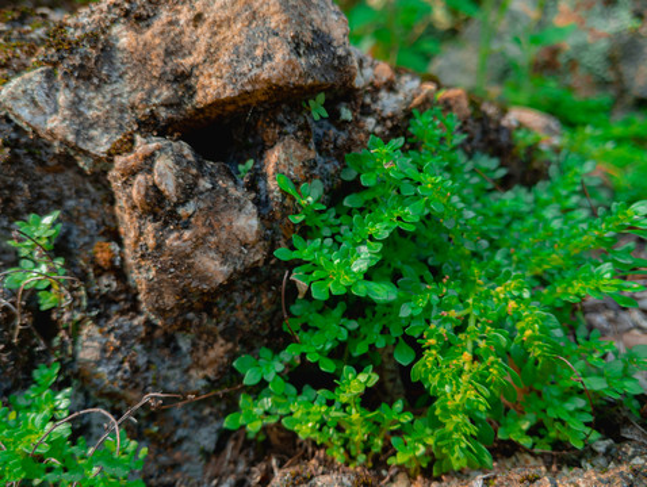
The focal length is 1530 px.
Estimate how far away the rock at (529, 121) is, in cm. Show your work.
Opposite edges: (506, 112), (561, 130)
Physical size ≈ 2.3 cm
Size in the image = sqrt((561 - 506)^2 + (130 - 112)^2) = 58 px
Depth = focal length * physical size / size in the image = 1530 * 2.3 / 58 = 60.7 cm
